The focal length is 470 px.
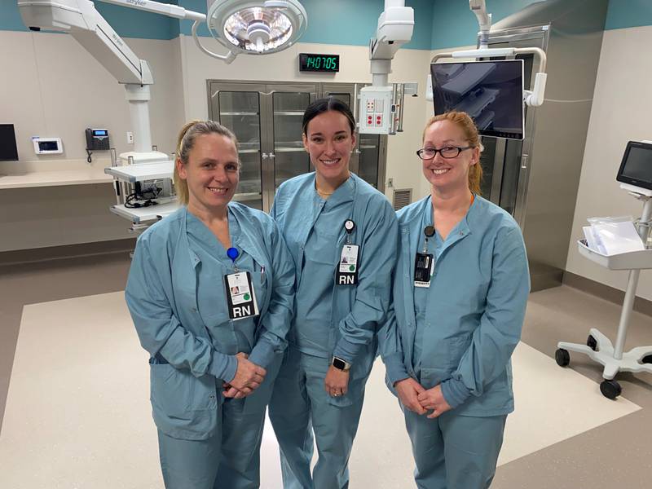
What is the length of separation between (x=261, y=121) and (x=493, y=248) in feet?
13.1

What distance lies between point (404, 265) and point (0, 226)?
4.83 meters

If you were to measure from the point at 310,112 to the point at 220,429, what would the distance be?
1099 millimetres

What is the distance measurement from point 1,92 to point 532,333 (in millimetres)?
5199

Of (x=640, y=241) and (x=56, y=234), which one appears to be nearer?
(x=640, y=241)

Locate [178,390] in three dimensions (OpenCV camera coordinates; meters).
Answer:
(-0.45, 0.45, 1.44)

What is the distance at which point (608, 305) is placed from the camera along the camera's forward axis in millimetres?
4082

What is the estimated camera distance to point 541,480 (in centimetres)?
216

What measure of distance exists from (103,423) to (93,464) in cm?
31

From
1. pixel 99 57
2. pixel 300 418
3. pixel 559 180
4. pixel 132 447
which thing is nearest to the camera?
pixel 300 418

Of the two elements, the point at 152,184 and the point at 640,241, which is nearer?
the point at 640,241

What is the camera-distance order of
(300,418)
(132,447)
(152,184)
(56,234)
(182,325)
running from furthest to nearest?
(56,234) → (152,184) → (132,447) → (300,418) → (182,325)

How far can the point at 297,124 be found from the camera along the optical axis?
211 inches

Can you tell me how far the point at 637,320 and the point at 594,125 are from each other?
170 centimetres

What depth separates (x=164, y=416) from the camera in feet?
4.75

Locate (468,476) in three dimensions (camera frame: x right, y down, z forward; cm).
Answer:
(47, 76, 153)

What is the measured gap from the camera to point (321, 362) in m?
1.64

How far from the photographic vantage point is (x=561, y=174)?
416cm

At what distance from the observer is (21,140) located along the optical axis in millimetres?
4590

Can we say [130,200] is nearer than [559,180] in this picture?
Yes

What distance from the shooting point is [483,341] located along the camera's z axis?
1420mm

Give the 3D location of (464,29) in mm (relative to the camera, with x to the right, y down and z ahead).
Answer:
(1526, -2358, 5117)

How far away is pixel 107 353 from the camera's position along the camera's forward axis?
10.6ft
